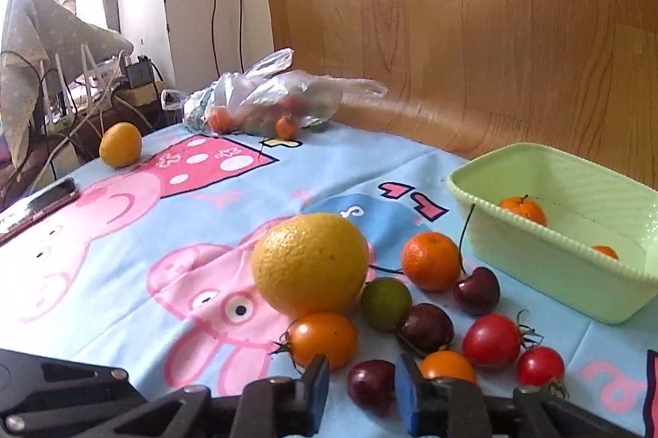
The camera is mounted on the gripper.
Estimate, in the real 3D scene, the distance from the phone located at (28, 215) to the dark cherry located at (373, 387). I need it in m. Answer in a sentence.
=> The real-world distance between the phone located at (28, 215) and the dark cherry located at (373, 387) is approximately 0.493 m.
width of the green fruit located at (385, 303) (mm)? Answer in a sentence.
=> The green fruit located at (385, 303) has a width of 27 mm.
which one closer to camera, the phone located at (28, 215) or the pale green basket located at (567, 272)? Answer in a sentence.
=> Between the phone located at (28, 215) and the pale green basket located at (567, 272), the one that comes first in depth is the pale green basket.
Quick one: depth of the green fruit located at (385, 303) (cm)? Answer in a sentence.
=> The estimated depth of the green fruit located at (385, 303) from the camera is 20.8 cm.
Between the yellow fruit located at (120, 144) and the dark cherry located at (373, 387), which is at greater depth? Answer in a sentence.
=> Between the yellow fruit located at (120, 144) and the dark cherry located at (373, 387), the object deeper in the scene is the yellow fruit.
